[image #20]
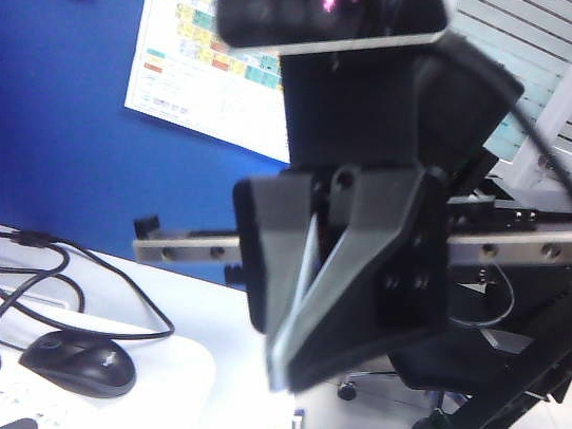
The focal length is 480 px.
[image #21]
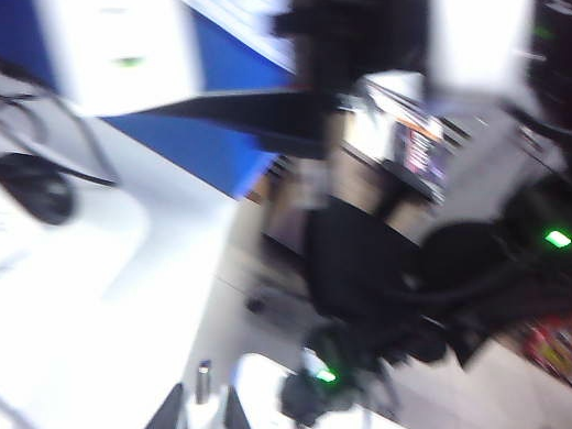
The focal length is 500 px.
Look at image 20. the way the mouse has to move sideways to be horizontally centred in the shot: right.
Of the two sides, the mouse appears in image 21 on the left.
